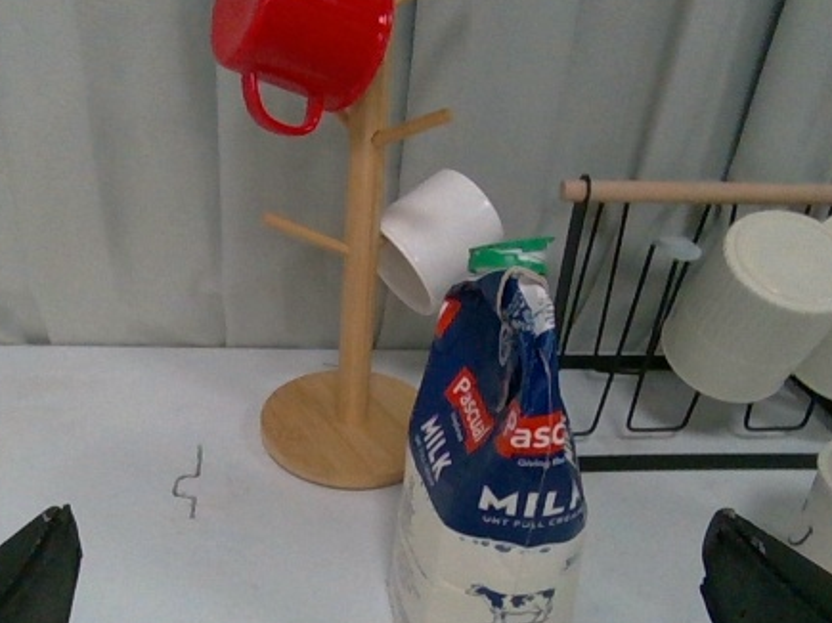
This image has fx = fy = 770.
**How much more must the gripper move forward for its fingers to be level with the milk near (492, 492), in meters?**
0.146 m from the fingertips.

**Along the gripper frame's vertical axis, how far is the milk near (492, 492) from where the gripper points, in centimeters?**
You'd move 12.0 cm down.

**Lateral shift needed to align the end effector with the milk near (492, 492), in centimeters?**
Something like 6.1 cm right.

